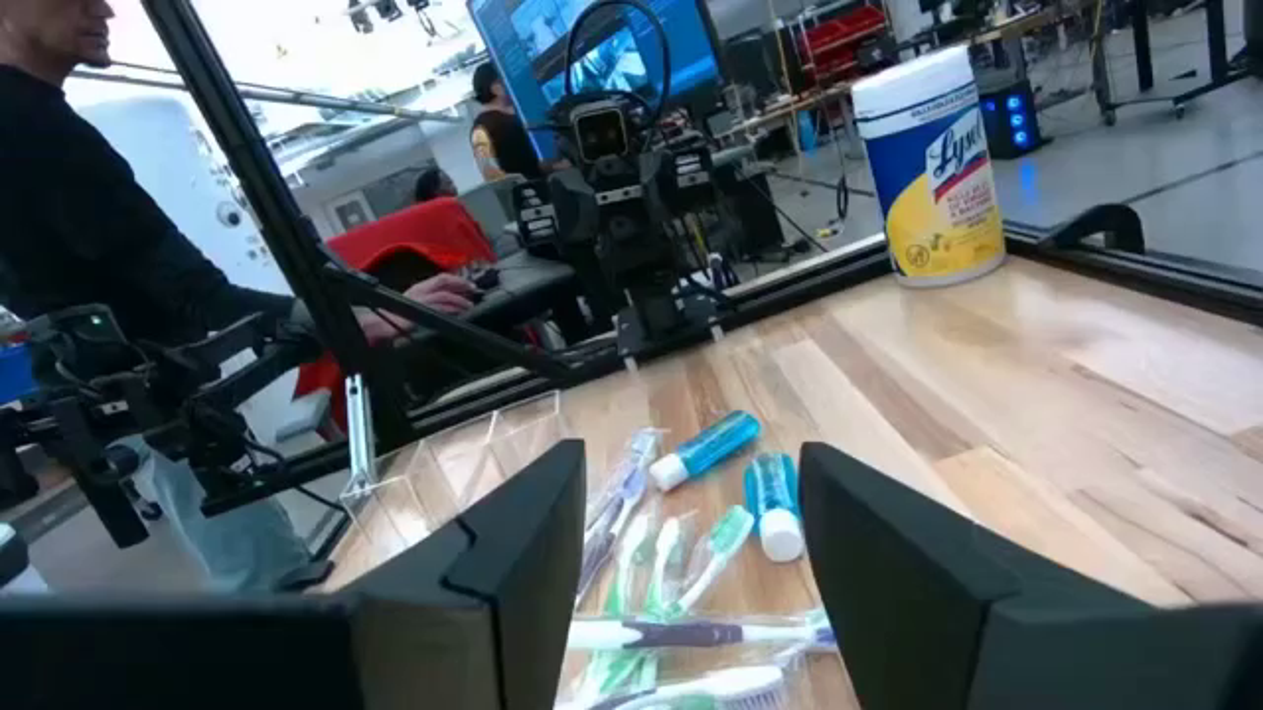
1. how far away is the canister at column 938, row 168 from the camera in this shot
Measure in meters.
0.595 meters
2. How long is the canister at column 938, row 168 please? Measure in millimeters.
217 millimeters
